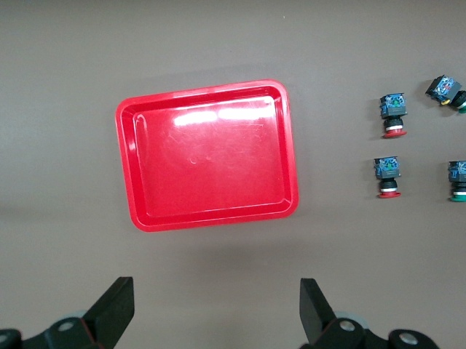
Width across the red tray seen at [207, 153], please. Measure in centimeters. It measures about 33.0 centimeters.
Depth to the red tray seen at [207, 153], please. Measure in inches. Its depth is about 22.3 inches.
